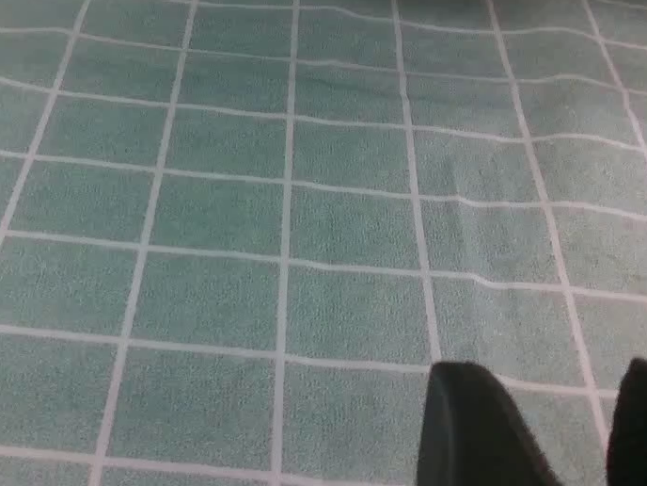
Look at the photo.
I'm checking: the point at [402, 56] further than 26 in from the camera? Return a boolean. false
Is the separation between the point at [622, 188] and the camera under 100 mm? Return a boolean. false
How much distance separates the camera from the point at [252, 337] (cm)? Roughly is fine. 27 cm
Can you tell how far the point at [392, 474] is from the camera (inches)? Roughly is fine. 9 in
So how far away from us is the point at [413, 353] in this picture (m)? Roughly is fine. 0.27 m
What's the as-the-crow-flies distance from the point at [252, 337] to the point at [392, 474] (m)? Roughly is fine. 0.06 m
